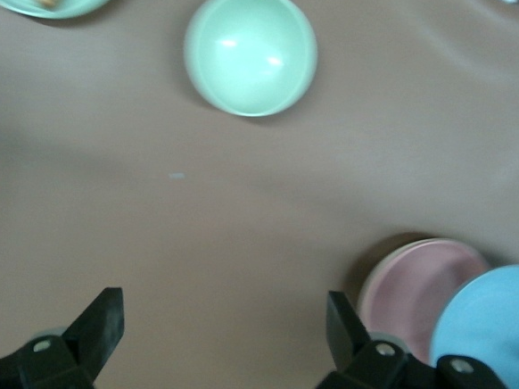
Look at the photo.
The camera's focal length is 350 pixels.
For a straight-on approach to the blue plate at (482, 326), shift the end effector 31.5 cm to the right and 15.3 cm down.
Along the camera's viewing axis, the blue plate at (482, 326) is 44.3 cm out.
